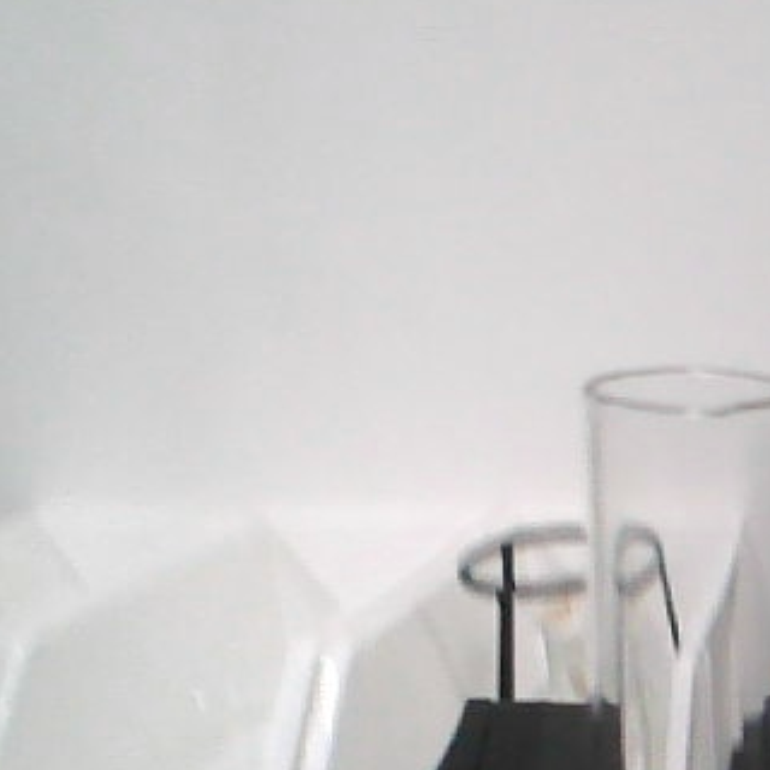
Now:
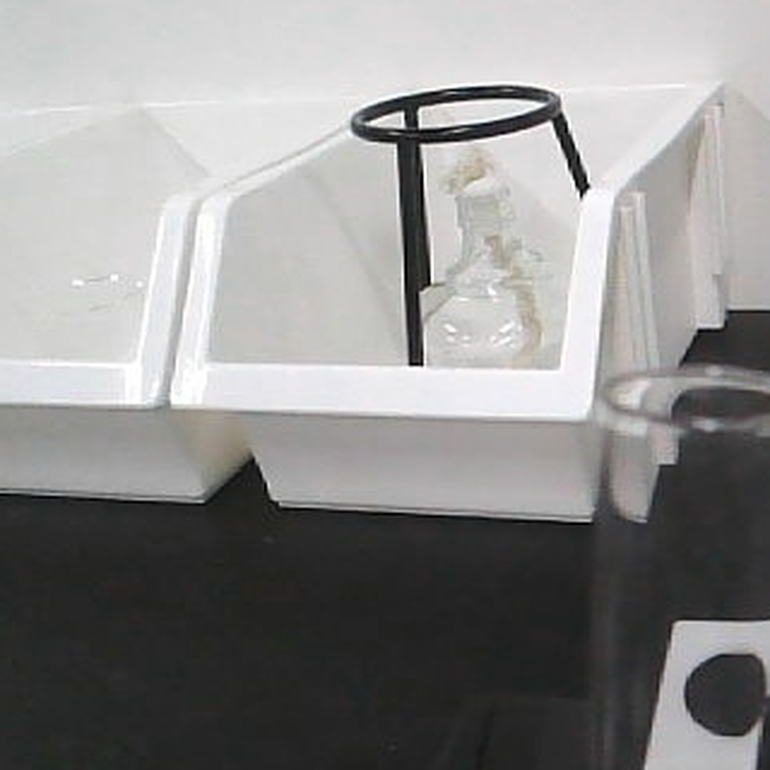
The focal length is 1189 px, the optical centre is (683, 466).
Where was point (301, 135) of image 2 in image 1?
[406, 550]
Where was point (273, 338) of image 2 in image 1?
[376, 769]
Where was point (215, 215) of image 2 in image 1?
[336, 657]
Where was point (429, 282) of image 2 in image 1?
hidden
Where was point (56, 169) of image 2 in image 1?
[189, 584]
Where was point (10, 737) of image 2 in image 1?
out of view
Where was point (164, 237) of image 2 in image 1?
[293, 682]
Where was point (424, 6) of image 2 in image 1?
[524, 447]
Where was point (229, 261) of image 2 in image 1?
[347, 705]
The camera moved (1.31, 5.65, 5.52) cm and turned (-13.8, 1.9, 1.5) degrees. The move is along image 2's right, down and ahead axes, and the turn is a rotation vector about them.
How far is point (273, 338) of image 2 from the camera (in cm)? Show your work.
Match in image 1: (376, 769)
Lens distortion: small
Without the rotation = (376, 769) rotated by (13.8, -1.9, -1.5) degrees = (348, 486)
Parallax in y = 486 − 338 = 148 px
Pixels from centre = 486 − 466 = 20 px
Depth = (focal length × move down − pixels from centre × move ahead) ÷ parallax = (1189 × 5.65 − 20 × 5.52) ÷ 148 = (6717.85 − 110.4) ÷ 148 = 6607.45 ÷ 148 = 44.6 cm
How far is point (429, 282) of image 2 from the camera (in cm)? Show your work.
Match in image 1: hidden, so can't triangulate
Depth by eye ≈ 46.5 cm
